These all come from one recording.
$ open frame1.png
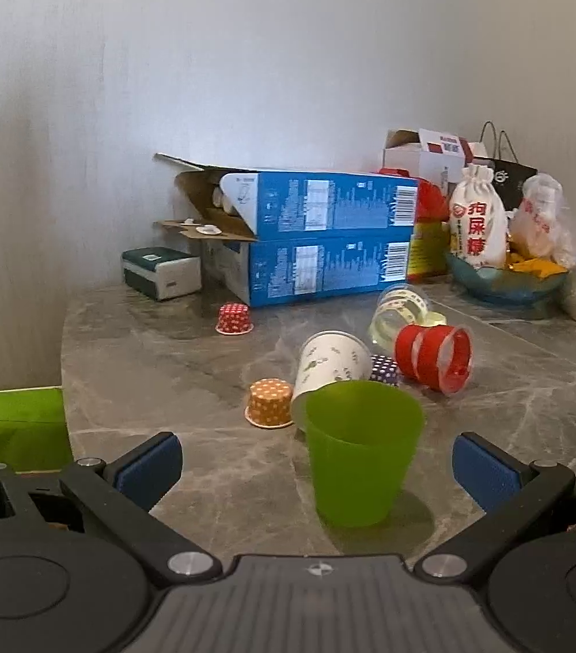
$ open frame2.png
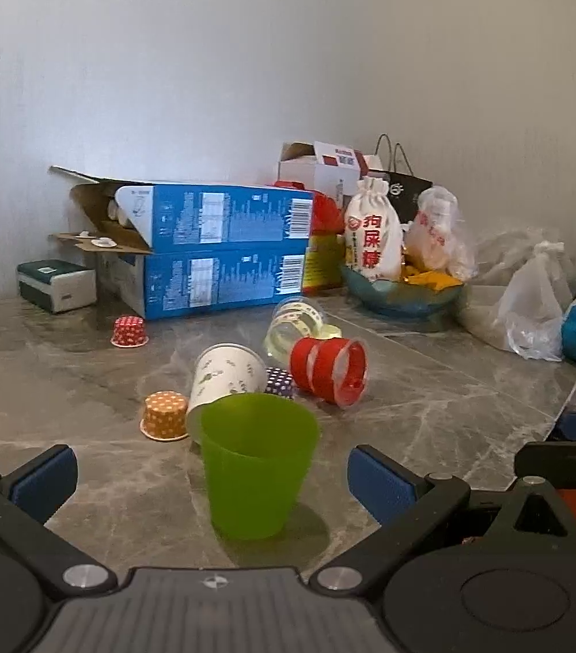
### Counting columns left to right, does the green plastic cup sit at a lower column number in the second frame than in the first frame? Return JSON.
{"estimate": "yes"}

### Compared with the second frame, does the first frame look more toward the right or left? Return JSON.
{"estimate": "left"}

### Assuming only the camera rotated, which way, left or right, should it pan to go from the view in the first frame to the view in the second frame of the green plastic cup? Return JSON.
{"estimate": "right"}

